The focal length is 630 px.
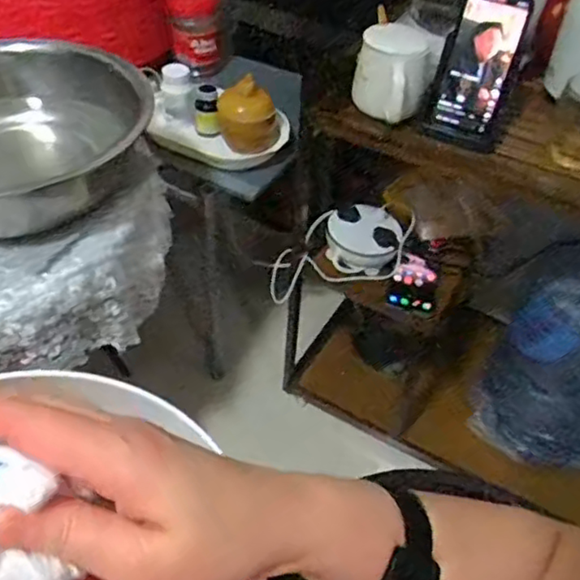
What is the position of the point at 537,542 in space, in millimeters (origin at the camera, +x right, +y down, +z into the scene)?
(146, 149, 369)

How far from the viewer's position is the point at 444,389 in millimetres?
1271

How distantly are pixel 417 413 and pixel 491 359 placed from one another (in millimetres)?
192

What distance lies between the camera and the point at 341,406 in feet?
4.16

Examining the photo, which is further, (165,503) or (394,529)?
(394,529)

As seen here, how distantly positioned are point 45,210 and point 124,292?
136 millimetres

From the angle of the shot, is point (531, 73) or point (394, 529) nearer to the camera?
point (394, 529)

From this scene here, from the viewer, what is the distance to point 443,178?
3.020 ft

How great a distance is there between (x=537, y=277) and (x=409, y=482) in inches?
21.47

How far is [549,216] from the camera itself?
83.5 cm

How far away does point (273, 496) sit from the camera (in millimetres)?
275

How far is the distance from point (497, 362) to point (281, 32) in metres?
0.94

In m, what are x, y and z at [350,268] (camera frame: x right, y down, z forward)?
(0.102, -0.036, 1.056)

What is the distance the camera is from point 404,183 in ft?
3.28

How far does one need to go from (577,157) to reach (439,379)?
61.8cm

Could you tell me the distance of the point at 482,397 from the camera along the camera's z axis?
123.4 cm

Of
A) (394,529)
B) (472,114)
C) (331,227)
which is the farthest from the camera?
(331,227)

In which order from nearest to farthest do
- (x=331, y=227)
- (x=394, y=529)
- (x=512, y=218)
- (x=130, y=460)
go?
(x=130, y=460) → (x=394, y=529) → (x=512, y=218) → (x=331, y=227)

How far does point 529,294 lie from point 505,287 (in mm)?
42

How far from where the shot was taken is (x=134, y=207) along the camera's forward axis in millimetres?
781

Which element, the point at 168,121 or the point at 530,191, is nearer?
the point at 530,191

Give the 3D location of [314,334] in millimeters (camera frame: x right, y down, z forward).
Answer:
(50, 89, 1271)

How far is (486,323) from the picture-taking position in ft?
3.66
